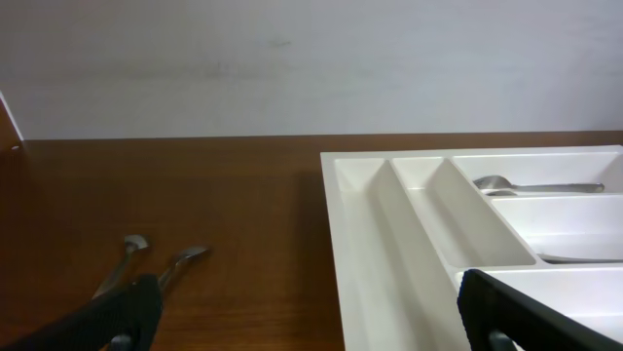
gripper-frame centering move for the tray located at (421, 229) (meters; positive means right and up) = [+0.107, -0.111]
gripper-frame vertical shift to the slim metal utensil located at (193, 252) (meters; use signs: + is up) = -0.152
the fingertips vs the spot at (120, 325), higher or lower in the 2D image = higher
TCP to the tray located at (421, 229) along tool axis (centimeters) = 18.4
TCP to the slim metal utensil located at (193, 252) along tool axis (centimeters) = 20.0
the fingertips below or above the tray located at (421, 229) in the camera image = below
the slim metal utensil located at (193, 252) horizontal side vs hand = left
